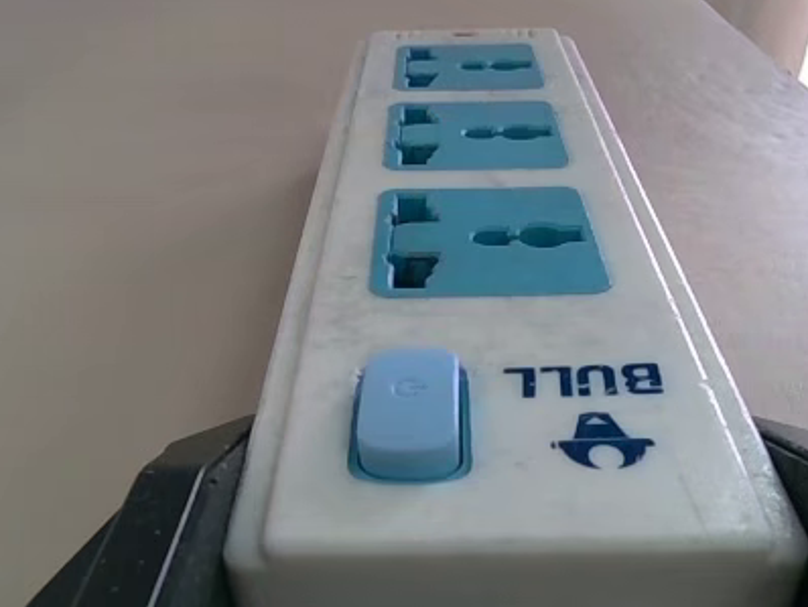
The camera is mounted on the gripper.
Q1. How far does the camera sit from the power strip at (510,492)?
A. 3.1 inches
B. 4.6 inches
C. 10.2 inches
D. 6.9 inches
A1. A.

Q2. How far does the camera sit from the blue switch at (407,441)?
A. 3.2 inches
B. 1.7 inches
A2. A.

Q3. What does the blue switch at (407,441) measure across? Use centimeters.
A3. 1.1 centimeters

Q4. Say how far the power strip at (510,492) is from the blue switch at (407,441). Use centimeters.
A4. 1.2 centimeters

